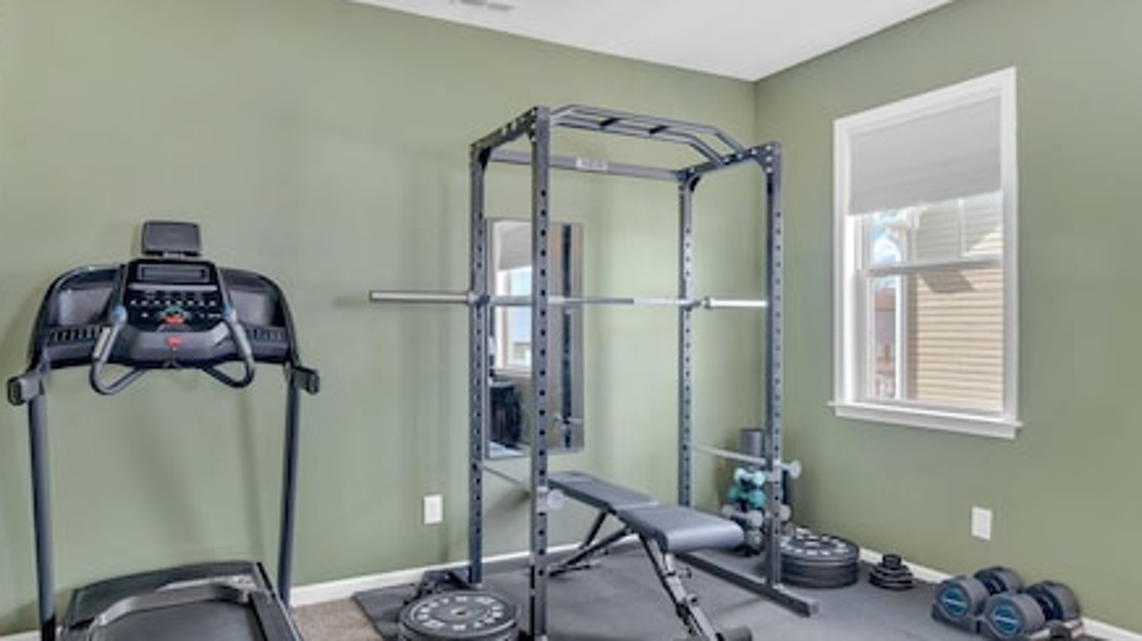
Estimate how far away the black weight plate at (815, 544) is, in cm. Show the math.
Endpoints: (780, 544), (859, 548)
Physical size: about 38.5 cm
Apparent size = sqrt((859 - 780)^2 + (548 - 544)^2) = 79 px
Focal length: about 760 px
Distance = focal length * physical size / apparent size = 760 * 38.5 / 79 = 370.4 cm
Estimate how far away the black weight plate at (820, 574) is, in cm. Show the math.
Endpoints: (781, 576), (860, 574)
Physical size: about 36.5 cm
Apparent size = sqrt((860 - 781)^2 + (576 - 574)^2) = 79 px
Distance = focal length * physical size / apparent size = 760 * 36.5 / 79 = 351.1 cm
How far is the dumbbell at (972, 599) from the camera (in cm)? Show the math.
Endpoints: (941, 622), (1004, 566)
Physical size: about 34.5 cm
Apparent size = sqrt((1004 - 941)^2 + (622 - 566)^2) = 84 px
Distance = focal length * physical size / apparent size = 760 * 34.5 / 84 = 312.1 cm
